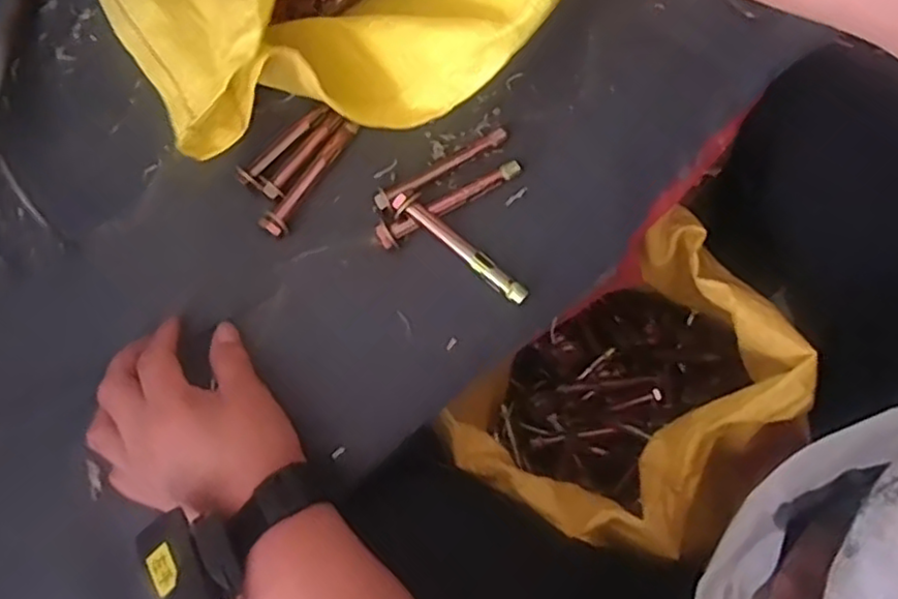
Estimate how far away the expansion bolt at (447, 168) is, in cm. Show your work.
Edge pixels: (374, 204), (507, 132)
Actual size ≈ 10.4 cm
Size in the image = √((507 - 374)² + (204 - 132)²) = 151 px
Focal length ≈ 700 px
Depth = focal length · actual size / size in the image = 700 · 10.4 / 151 = 48.2 cm
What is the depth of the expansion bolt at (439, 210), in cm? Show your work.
Edge pixels: (378, 240), (521, 171)
Actual size ≈ 10.7 cm
Size in the image = √((521 - 378)² + (240 - 171)²) = 159 px
Depth = focal length · actual size / size in the image = 700 · 10.7 / 159 = 47.1 cm
